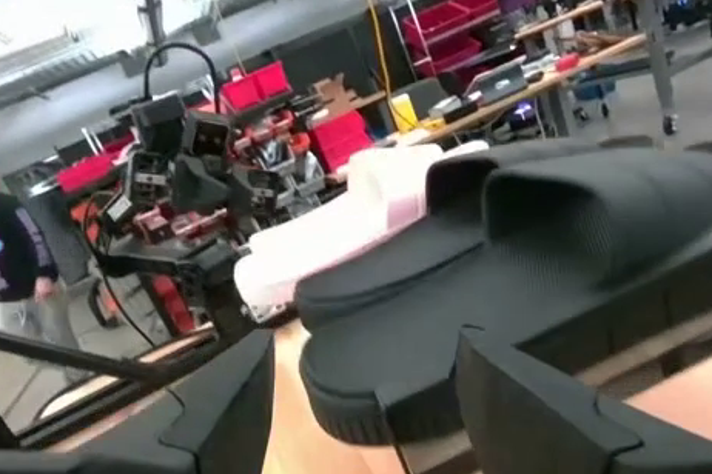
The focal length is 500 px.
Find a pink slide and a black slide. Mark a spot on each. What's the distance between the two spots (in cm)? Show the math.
Pink slide: pixel (338, 231), depth ≈ 39.4 cm
Black slide: pixel (640, 233), depth ≈ 17.0 cm
Difference across the image ≈ 9.5 cm
Depth difference = 39.4 - 17.0 = 22.4 cm
Straight-line distance = √(difference across the image² + depth difference²) = √(9.5² + 22.4²) = 24.3 cm
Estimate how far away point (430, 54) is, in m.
4.684
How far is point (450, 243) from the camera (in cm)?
27.6
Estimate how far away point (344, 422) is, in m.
0.180
